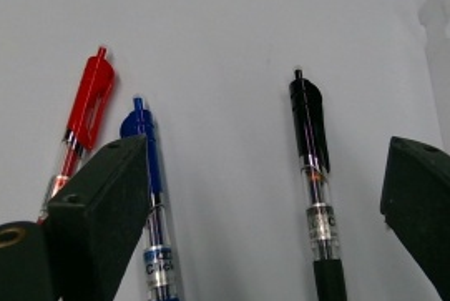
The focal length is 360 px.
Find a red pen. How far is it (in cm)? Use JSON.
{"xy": [95, 90], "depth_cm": 17.8}
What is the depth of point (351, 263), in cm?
15.5
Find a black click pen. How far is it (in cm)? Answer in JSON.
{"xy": [304, 93], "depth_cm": 18.3}
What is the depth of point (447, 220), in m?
0.076
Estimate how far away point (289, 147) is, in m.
0.179
